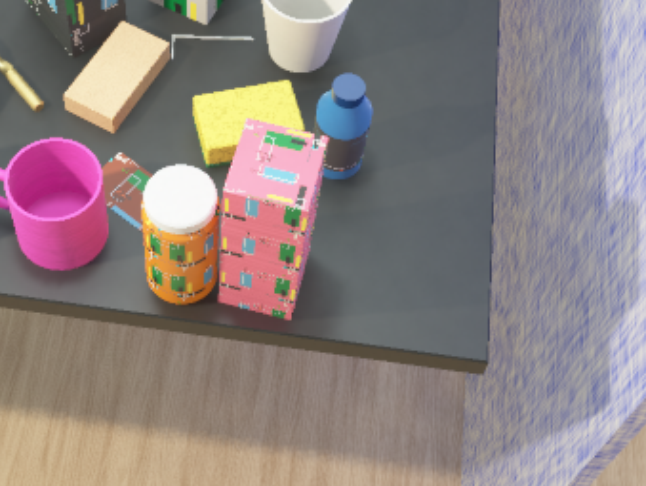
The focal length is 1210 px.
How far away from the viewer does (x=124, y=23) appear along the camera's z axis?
121.8 centimetres

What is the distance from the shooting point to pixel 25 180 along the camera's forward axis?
3.587 ft

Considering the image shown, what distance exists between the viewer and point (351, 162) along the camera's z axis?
1.16 meters

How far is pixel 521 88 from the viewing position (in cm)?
191.8

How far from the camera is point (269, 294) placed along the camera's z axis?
1.07 meters

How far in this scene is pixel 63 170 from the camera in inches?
43.71

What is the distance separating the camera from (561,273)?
58.69 inches

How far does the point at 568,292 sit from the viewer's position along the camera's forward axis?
56.71 inches
